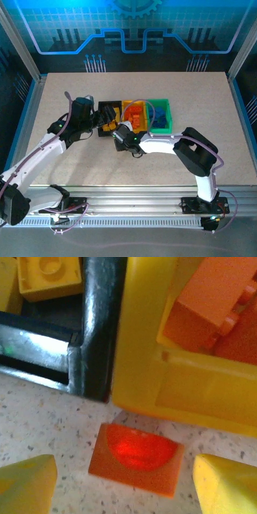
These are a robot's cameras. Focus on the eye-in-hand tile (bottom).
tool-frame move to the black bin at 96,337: 8 millimeters to the left, then 59 millimeters up, then 11 millimeters back.
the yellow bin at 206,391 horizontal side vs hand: Right.
